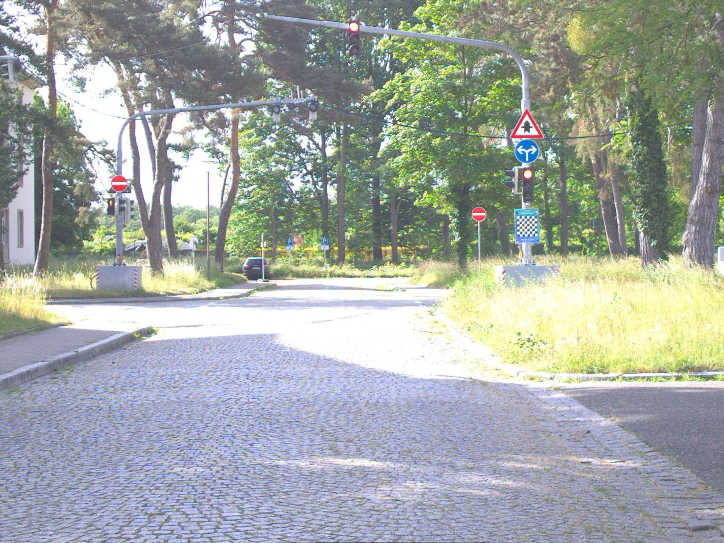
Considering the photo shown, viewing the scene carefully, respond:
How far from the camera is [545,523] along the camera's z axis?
882cm

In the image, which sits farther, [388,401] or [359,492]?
[388,401]

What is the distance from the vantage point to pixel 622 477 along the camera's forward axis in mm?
10991

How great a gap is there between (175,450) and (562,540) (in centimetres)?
423

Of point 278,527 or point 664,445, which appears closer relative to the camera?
point 278,527

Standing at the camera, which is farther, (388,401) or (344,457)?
(388,401)

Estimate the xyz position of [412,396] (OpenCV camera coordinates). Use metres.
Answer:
(0.52, 1.28, 15.94)

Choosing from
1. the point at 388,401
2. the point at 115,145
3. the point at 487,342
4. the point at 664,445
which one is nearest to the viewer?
the point at 664,445

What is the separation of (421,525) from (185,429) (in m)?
4.90

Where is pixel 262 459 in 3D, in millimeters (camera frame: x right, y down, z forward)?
(-706, 1330, 11043)

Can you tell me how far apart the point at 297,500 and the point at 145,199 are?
4661cm

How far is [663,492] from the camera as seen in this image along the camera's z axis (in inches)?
405

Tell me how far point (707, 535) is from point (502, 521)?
45.3 inches

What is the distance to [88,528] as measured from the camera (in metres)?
8.53

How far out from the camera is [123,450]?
11795mm

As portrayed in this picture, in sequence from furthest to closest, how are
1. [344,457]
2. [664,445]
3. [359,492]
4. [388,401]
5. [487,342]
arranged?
[487,342]
[388,401]
[664,445]
[344,457]
[359,492]

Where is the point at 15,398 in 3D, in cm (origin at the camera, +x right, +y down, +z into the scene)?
(-375, 137, 1683)

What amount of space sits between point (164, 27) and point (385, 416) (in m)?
45.7

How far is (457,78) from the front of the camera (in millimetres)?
64935

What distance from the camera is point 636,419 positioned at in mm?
14154

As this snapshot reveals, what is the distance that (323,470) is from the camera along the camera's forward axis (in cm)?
1064

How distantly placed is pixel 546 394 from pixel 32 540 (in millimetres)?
9779

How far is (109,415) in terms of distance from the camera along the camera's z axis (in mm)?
14522
